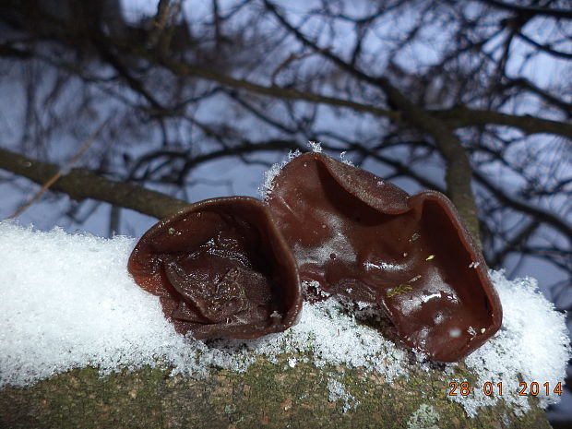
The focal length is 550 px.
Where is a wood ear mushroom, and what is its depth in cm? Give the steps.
Location: (388, 253)
Edges: (280, 173), (494, 332)
Apparent size = sqrt((494 - 280)**2 + (332 - 173)**2) = 267 px
Physical size ~ 5.7 cm
Depth = focal length * physical size / apparent size = 550 * 5.7 / 267 = 11.7 cm
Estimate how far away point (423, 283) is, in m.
0.119
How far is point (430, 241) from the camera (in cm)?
11.7
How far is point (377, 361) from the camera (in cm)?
11.5
